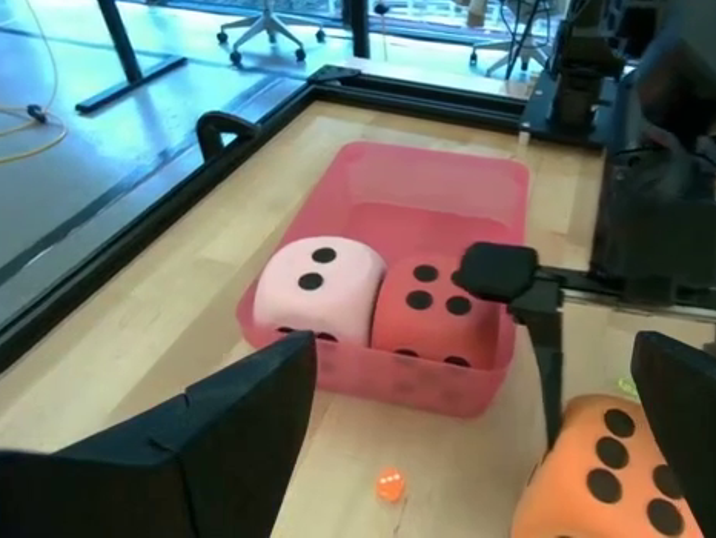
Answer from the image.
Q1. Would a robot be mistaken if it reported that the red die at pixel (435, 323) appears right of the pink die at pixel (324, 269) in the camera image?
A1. no

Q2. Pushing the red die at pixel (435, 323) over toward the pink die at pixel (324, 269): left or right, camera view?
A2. left

